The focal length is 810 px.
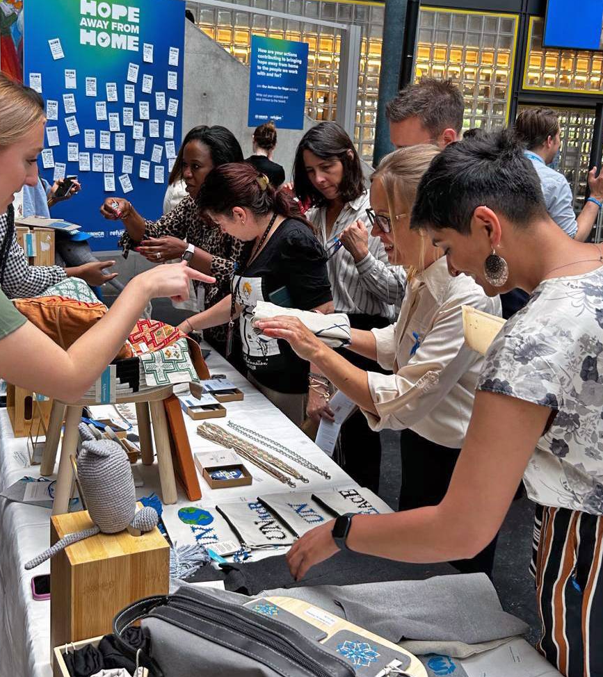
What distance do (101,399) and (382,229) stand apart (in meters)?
0.89

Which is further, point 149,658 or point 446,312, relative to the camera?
point 446,312

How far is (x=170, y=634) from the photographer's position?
0.92m

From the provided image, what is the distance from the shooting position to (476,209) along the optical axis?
1308mm

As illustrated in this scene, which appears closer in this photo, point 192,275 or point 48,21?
point 192,275

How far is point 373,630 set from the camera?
4.54 feet

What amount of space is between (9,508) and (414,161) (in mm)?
1291

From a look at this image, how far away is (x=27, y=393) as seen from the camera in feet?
7.96

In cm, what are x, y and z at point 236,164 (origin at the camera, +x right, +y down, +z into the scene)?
(-23, -61, 285)

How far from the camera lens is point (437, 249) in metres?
2.00

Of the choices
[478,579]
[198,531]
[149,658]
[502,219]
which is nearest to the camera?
[149,658]

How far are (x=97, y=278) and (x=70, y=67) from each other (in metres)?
2.67

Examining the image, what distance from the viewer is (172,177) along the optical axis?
4.58 meters

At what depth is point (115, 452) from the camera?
1419mm

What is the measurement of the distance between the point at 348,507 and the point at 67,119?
4130 mm

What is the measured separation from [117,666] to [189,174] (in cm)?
302

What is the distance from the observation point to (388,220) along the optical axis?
7.20 ft

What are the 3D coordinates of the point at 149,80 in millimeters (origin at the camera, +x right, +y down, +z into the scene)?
(-1081, -1844, 5828)

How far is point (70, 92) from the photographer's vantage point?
532 centimetres

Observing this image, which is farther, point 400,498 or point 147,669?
point 400,498

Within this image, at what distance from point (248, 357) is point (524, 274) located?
1.63 m

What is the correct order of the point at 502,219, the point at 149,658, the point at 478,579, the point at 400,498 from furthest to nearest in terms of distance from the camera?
the point at 400,498, the point at 478,579, the point at 502,219, the point at 149,658

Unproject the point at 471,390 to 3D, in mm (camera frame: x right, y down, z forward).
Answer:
(408, 124, 1944)
